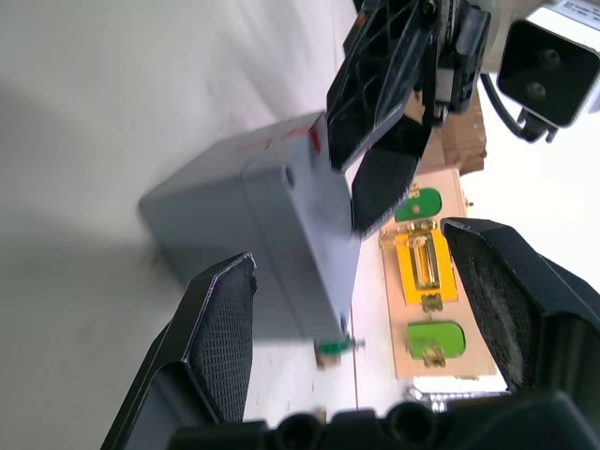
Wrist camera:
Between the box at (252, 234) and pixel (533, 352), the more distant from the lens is the box at (252, 234).
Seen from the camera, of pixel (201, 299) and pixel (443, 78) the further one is pixel (443, 78).
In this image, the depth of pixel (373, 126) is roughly 0.119 m.
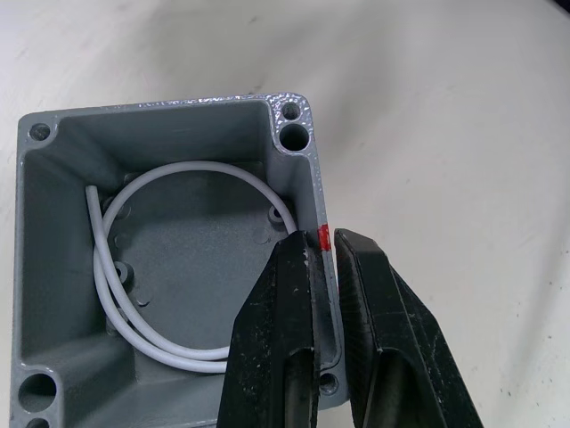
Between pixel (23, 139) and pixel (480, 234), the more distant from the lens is pixel (480, 234).
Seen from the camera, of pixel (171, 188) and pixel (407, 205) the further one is pixel (407, 205).
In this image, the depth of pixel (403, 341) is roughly 0.060 m.
